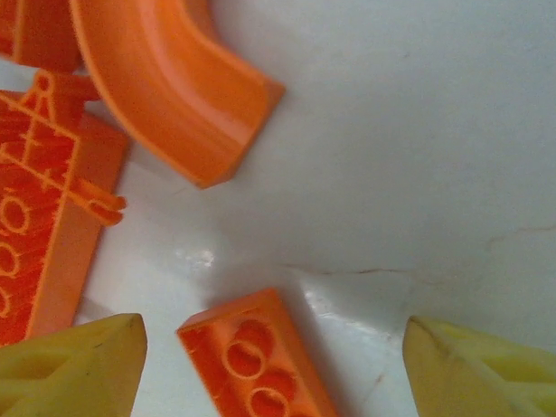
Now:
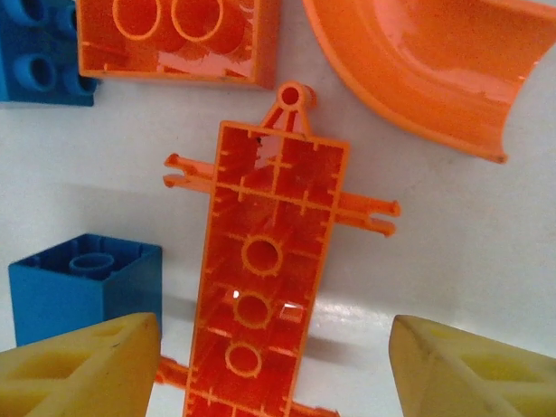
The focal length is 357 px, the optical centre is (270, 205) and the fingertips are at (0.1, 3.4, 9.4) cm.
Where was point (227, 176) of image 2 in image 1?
out of view
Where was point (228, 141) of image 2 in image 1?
out of view
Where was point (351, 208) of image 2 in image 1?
[80, 193]
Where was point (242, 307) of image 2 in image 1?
out of view
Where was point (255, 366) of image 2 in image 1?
[4, 308]
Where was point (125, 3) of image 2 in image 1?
out of view
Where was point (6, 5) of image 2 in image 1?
out of view
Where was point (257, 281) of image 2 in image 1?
[10, 236]
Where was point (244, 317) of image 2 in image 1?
out of view
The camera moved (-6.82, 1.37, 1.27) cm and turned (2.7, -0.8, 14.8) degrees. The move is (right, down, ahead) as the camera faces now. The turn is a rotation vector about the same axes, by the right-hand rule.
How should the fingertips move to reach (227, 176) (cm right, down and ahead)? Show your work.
Same point in image 1: out of view, so can't triangulate
Depth by eye ≈ 9.1 cm
Right of the camera = (x − centre x) × depth / focal length = (227 − 270) × 9.1 / 357 = -1.1 cm
Down from the camera = (y − centre y) × depth / focal length = (176 − 205) × 9.1 / 357 = -0.7 cm
From the fingertips = (right, down, depth) − fingertips = (-1.1, -0.7, 9.1) − (0.1, 3.4, 9.4) = (-1.2, -4.1, -0.3) cm
Between the fingers? no
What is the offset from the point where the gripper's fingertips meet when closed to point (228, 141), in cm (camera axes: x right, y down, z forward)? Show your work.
Same point in image 1: out of view, so can't triangulate
Depth by eye ≈ 8.8 cm
Right of the camera = (x − centre x) × depth / focal length = (228 − 270) × 8.8 / 357 = -1.0 cm
Down from the camera = (y − centre y) × depth / focal length = (141 − 205) × 8.8 / 357 = -1.6 cm
From the fingertips = (right, down, depth) − fingertips = (-1.0, -1.6, 8.8) − (0.1, 3.4, 9.4) = (-1.1, -5.0, -0.6) cm
Between the fingers? no
